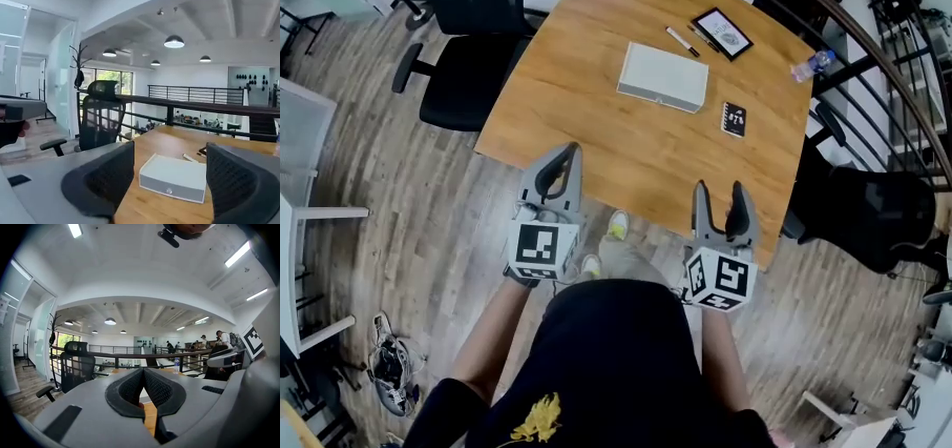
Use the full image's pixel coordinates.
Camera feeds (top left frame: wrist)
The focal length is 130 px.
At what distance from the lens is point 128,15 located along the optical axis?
1587 mm

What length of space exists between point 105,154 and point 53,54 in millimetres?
4450

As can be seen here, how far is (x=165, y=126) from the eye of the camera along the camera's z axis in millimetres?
1180

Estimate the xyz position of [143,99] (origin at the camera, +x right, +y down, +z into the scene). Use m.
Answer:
(0.037, -0.136, 1.502)

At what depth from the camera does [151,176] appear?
478mm

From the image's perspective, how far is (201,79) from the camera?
5438mm

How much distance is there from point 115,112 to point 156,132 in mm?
372

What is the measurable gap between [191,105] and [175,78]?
5583mm

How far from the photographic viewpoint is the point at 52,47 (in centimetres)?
345.3

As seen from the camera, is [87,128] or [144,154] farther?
[87,128]

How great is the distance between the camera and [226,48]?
430.9 centimetres

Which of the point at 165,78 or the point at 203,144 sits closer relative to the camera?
the point at 203,144

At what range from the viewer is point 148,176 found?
1.592 feet

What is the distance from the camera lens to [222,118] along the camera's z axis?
14.770 feet

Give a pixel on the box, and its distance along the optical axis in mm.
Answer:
(174, 176), 458 mm

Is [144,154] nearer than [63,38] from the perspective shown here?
Yes

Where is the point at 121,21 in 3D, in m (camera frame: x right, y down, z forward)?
(-0.369, -1.424, 1.786)

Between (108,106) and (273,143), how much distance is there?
1.31m
